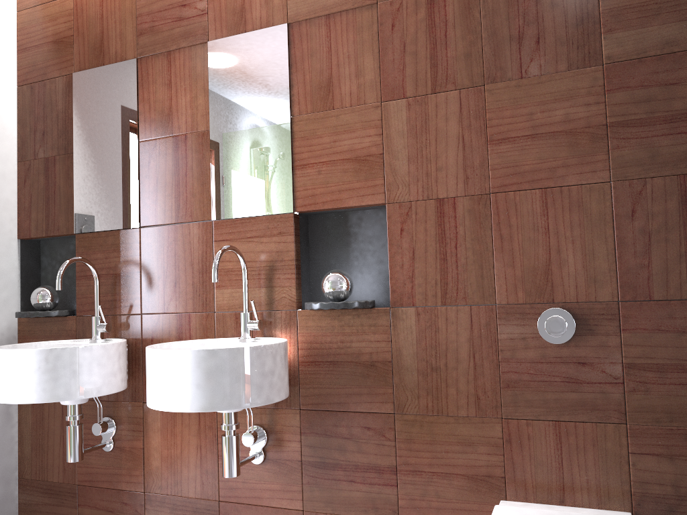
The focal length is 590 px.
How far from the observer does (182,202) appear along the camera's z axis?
83.3 inches

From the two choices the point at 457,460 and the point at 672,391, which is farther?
the point at 457,460

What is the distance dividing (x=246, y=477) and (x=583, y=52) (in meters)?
1.65

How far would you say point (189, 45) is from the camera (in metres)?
2.13

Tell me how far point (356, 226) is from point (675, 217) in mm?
930

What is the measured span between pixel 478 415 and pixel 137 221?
1368 mm

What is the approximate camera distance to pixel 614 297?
5.14 feet

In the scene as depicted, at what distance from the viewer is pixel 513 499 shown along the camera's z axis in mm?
1642

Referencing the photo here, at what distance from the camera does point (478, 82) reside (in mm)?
1733

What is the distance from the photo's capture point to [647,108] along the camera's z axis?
155 centimetres

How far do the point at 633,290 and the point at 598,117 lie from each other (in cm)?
47

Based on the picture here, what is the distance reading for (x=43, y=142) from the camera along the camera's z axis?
7.84ft

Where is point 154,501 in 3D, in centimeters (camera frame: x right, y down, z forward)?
(-67, 86, 211)

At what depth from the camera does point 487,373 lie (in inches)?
66.4

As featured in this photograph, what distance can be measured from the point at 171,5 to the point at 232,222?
2.79ft

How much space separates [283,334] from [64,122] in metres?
1.27

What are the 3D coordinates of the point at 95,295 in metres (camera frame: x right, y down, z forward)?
(-0.91, 0.14, 2.18)

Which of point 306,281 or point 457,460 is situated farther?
point 306,281

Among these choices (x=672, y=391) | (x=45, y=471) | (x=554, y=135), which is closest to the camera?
(x=672, y=391)

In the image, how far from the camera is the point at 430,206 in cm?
177

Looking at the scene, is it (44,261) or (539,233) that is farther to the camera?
(44,261)

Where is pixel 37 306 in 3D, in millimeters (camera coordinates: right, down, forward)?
(-1178, 187, 2292)

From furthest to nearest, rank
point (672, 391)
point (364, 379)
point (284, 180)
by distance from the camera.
1. point (284, 180)
2. point (364, 379)
3. point (672, 391)
